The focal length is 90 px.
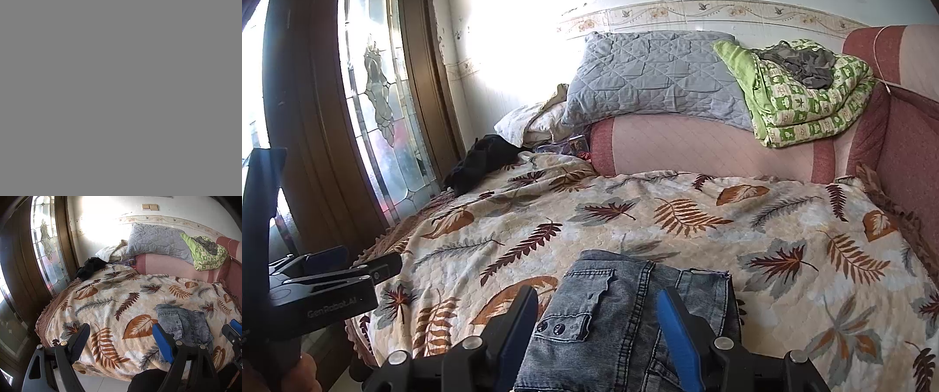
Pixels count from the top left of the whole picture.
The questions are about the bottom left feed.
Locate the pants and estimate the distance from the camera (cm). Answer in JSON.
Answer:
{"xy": [181, 324], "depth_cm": 24.8}

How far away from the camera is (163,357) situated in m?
0.200

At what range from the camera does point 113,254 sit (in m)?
0.765

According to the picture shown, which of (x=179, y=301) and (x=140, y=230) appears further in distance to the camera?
(x=140, y=230)

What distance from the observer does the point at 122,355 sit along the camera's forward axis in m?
0.259

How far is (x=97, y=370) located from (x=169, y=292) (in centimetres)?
54.8

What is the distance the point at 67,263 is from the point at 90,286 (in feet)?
2.573

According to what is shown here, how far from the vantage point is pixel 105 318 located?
380 millimetres

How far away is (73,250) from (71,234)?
0.780ft

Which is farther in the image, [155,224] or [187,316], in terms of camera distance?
[155,224]

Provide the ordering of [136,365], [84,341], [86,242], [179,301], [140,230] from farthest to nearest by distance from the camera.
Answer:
[86,242]
[140,230]
[179,301]
[136,365]
[84,341]

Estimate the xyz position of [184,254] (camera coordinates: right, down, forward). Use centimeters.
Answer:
(51.1, -35.7, 54.8)

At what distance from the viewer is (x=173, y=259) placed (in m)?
0.630

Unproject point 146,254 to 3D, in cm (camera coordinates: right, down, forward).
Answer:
(21.6, -38.9, 70.6)

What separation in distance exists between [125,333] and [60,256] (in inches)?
45.25

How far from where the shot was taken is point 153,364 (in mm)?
222

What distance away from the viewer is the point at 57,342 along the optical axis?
306 mm

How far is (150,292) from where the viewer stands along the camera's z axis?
518 mm
